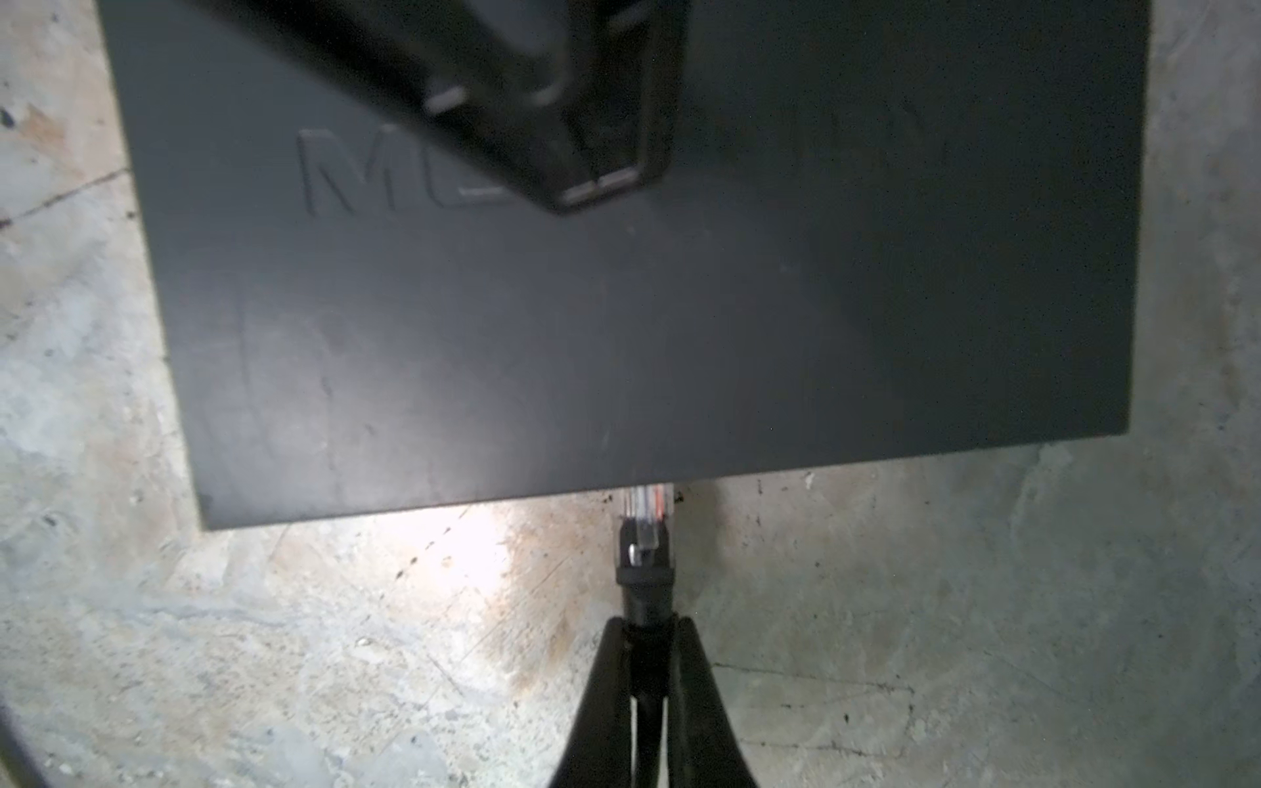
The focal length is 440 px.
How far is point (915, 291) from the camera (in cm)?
7.6
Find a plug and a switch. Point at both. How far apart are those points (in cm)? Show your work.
Plug: pixel (644, 507), depth ≈ 8.6 cm
Switch: pixel (615, 307), depth ≈ 7.3 cm
Difference in the image plane ≈ 3.4 cm
Depth difference = 8.6 − 7.3 = 1.3 cm
Distance = √(difference in the image plane² + depth difference²) = √(3.4² + 1.3²) = 3.6 cm
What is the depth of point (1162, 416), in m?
0.107
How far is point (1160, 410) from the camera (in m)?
0.106
